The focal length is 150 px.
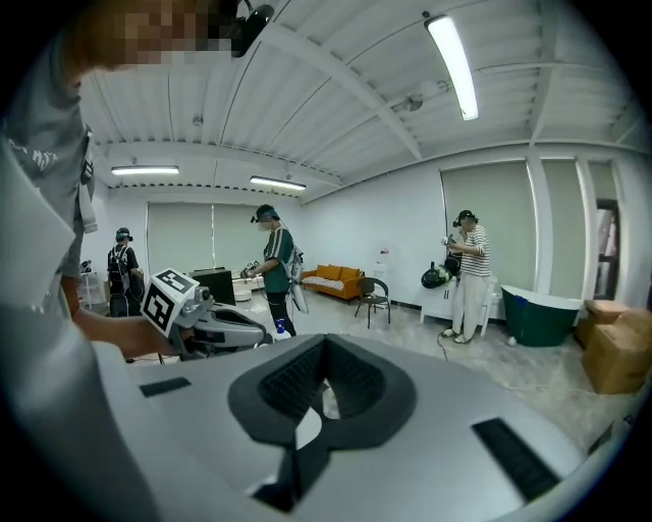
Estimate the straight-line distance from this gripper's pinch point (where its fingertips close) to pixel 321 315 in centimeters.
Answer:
272.0

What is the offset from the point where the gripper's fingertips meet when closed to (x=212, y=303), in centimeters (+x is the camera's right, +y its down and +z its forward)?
(-19.8, 2.7, 12.7)

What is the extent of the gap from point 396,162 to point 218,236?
14.880 feet

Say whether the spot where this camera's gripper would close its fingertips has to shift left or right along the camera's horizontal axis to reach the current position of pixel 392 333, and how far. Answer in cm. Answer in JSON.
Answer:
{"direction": "right", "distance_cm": 93.8}

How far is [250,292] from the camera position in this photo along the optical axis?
364.5 centimetres

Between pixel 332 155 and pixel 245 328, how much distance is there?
301.4 centimetres

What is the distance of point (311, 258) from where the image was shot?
477.3 centimetres

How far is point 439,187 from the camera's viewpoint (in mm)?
2156

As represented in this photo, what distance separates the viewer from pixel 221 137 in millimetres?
1575

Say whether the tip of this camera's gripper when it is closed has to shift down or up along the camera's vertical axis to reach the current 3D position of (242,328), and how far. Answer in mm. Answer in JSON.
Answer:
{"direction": "down", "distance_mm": 52}

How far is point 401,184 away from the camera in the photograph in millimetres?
2621

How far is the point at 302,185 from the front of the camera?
3.04 meters

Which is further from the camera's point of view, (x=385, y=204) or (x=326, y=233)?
(x=326, y=233)

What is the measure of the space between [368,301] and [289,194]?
3.95 metres

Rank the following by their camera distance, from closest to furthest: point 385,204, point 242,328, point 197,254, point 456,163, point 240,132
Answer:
point 242,328, point 240,132, point 456,163, point 385,204, point 197,254

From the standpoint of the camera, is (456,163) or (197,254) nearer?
(456,163)

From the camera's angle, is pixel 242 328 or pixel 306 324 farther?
pixel 306 324

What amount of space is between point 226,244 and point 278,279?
3366 millimetres

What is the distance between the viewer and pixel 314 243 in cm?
460.2

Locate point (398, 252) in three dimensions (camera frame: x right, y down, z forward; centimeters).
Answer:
(140.4, -12.4, 280.3)

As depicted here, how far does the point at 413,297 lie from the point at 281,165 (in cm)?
345.0

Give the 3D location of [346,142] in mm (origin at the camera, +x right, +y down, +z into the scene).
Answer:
(325, -1840, 2071)

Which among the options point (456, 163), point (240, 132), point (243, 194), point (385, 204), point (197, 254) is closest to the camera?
point (240, 132)

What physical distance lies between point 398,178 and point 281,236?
8.522 ft

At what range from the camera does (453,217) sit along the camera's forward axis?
2096 millimetres

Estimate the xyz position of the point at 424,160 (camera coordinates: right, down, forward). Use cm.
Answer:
(165.5, -165.9, 207.0)

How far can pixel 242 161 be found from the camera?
2.05m
